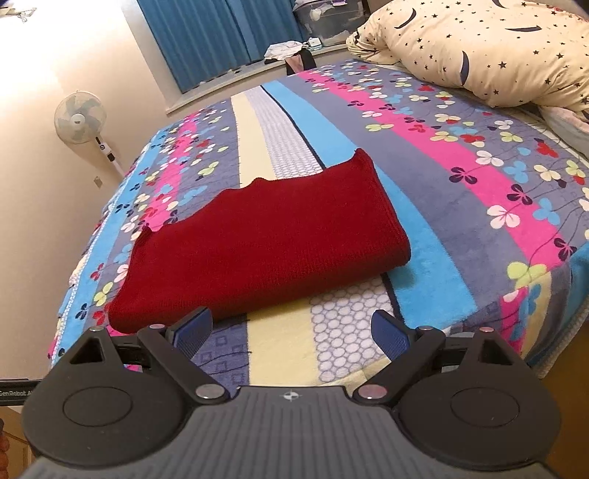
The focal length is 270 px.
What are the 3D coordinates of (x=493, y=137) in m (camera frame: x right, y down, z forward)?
(0.521, -0.282, 0.529)

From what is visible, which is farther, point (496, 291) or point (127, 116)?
point (127, 116)

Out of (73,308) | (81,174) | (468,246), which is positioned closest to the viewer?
(468,246)

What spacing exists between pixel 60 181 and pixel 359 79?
2.038 metres

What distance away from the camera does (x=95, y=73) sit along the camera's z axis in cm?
146.3

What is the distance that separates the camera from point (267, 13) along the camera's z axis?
1.940 m

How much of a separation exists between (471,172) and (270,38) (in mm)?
2582

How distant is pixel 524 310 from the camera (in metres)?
0.283

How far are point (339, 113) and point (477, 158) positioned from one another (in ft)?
1.659

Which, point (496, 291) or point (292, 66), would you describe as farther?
point (292, 66)

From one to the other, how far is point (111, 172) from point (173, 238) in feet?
6.906

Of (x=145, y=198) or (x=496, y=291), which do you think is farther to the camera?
(x=145, y=198)

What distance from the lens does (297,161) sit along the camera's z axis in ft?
2.200

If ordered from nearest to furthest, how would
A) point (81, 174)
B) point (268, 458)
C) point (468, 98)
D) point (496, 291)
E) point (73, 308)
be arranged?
point (268, 458) < point (496, 291) < point (73, 308) < point (468, 98) < point (81, 174)

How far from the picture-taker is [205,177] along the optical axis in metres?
0.784

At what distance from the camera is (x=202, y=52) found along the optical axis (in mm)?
2121

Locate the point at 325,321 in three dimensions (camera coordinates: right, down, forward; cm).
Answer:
(4.5, 10.0, 35.6)

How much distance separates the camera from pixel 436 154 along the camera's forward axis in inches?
21.17

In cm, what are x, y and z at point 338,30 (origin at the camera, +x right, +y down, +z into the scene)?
(39.9, -182.3, 177.5)

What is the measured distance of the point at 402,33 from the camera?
0.858 m

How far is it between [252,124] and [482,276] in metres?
0.958

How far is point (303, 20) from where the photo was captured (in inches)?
74.66

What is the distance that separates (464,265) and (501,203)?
0.170 m
